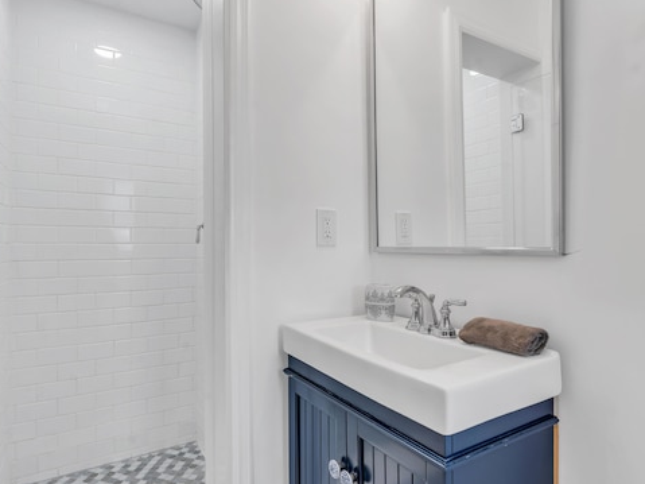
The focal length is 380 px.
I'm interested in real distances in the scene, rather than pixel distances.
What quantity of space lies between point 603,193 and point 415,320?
0.55 metres

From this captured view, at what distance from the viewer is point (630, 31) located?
0.78 m

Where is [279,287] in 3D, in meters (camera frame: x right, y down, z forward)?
(-0.14, 0.15, 1.21)

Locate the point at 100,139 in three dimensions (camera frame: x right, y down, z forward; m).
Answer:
(-1.23, -0.56, 2.05)

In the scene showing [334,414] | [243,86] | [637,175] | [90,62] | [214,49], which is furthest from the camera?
[90,62]

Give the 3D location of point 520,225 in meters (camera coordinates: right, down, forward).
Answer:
(0.48, -0.04, 0.96)

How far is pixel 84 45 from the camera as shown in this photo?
203 cm

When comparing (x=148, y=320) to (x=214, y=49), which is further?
(x=148, y=320)

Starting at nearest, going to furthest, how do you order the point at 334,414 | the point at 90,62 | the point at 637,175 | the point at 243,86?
the point at 637,175 < the point at 334,414 < the point at 243,86 < the point at 90,62

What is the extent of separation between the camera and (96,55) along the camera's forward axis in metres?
2.06

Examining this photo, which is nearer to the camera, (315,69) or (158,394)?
(315,69)

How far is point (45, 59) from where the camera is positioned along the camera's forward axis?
6.31ft

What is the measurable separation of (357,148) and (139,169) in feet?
4.63

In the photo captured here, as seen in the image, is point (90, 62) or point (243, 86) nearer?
point (243, 86)

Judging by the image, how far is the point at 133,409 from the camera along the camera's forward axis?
6.86ft

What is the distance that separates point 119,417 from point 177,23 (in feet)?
7.52

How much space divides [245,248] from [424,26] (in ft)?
2.91

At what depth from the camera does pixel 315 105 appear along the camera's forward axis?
129cm

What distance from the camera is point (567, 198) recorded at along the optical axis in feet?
2.88

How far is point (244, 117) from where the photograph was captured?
1151 mm

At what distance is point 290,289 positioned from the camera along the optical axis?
1227mm

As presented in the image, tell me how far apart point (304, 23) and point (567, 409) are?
1308 millimetres

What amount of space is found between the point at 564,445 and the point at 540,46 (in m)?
0.91
